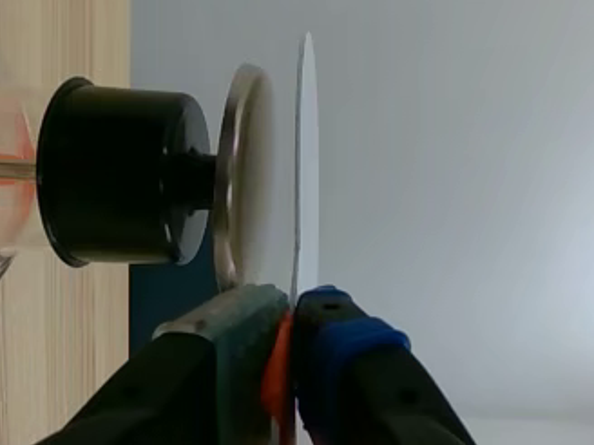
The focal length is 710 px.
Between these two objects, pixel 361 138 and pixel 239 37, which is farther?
pixel 361 138

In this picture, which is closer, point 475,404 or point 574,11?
point 574,11

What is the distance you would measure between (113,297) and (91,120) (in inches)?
15.84

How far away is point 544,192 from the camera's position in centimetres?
143.9

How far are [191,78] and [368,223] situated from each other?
528 mm

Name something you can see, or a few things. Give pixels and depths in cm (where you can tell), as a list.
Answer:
- stopper (122, 170): 13.6 cm
- metal plate (243, 174)

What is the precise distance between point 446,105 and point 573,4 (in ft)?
0.912

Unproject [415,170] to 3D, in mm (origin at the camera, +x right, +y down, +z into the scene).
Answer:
(238, -102, 1421)

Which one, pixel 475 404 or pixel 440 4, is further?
pixel 475 404

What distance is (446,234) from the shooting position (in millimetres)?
1596

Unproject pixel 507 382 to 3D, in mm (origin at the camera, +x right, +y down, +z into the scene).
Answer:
(687, 520, 2228)

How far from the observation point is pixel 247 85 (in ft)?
0.470

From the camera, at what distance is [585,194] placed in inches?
56.32

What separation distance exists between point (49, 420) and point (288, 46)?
2.879 feet

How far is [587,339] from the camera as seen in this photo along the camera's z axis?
76.35 inches

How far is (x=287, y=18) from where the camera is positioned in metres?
1.145

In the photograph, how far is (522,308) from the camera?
1.828 meters

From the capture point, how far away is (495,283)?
174.9cm
